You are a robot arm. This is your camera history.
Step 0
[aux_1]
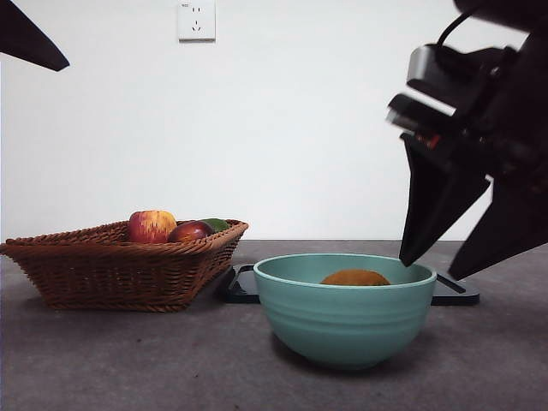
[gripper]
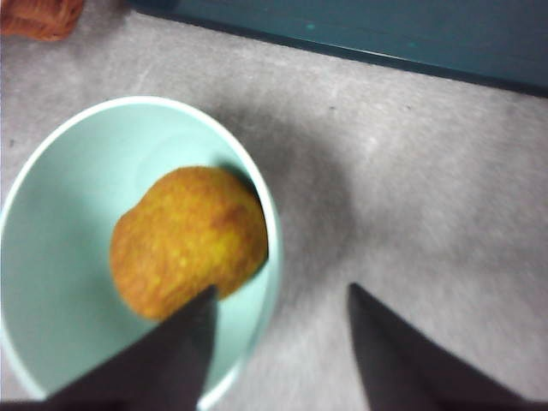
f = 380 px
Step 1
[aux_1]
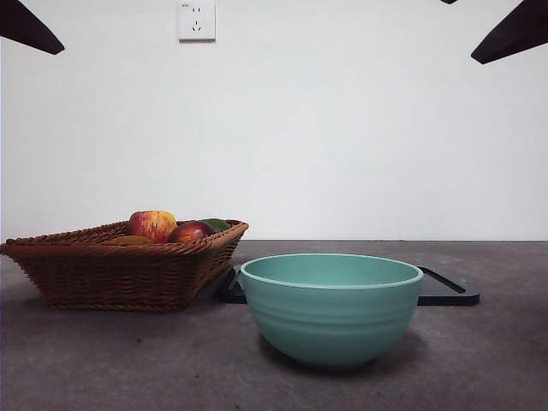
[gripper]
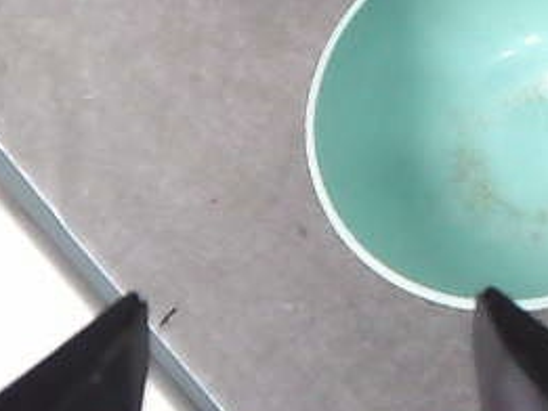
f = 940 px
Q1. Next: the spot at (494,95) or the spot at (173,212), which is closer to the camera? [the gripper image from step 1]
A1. The spot at (494,95)

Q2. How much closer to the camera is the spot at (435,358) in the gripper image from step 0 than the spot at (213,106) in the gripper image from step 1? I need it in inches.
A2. 11.7 inches

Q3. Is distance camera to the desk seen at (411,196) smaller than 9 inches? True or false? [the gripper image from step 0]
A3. True

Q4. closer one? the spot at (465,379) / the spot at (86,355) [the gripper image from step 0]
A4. The spot at (465,379)

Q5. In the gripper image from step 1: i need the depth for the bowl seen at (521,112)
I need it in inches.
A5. 12.5 inches

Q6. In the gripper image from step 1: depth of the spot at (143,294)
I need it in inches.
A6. 14.3 inches

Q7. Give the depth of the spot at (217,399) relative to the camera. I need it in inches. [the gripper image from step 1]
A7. 13.3 inches

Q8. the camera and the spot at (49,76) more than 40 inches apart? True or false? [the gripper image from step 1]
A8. False

